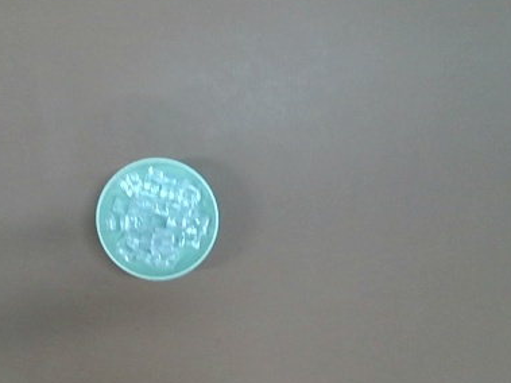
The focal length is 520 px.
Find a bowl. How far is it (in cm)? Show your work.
Position in the image: (158, 217)
Edges: (95, 219), (219, 219)
Apparent size = 219 − 95 = 124 px
Physical size ≈ 13.7 cm
Distance from the camera = focal length × physical size ÷ apparent size = 520 × 13.7 ÷ 124 = 57.5 cm
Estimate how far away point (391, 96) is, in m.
0.608
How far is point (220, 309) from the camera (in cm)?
64.3
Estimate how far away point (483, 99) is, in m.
0.609
